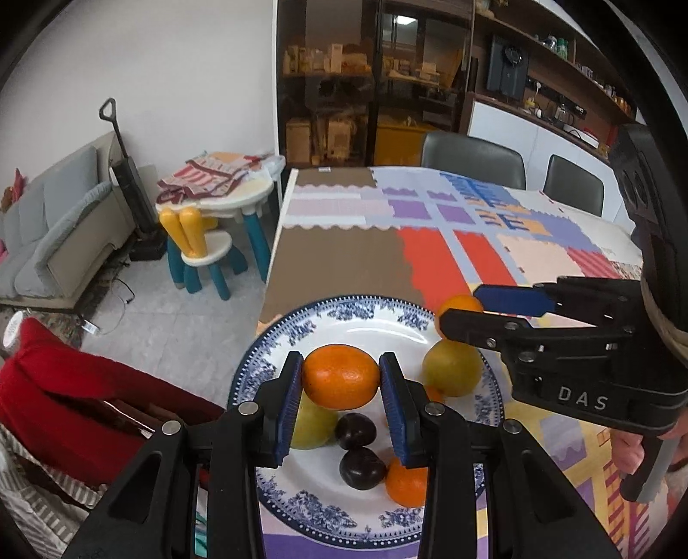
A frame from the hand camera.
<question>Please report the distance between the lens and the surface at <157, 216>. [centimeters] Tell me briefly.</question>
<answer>From the viewpoint of this photo, the surface at <157, 216> is 141.7 centimeters away.</answer>
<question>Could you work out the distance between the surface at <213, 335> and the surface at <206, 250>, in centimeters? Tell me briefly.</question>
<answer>distance from the surface at <213, 335> to the surface at <206, 250> is roughly 38.2 centimeters</answer>
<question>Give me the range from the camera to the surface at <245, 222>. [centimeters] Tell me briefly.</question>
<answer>The distance from the camera to the surface at <245, 222> is 108.9 centimeters.</answer>
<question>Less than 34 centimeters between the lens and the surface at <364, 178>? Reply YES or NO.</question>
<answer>NO.</answer>
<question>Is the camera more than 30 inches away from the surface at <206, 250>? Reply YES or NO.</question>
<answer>YES.</answer>
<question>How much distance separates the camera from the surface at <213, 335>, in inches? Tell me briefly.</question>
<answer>The z-distance from the camera to the surface at <213, 335> is 42.5 inches.</answer>
